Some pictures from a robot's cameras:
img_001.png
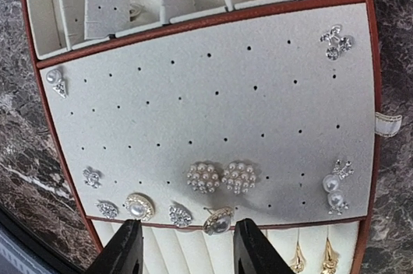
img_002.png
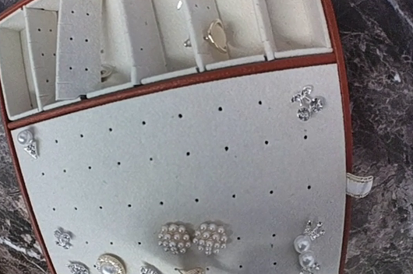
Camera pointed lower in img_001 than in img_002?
yes
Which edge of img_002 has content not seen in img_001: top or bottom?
top
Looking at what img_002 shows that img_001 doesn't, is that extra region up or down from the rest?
up
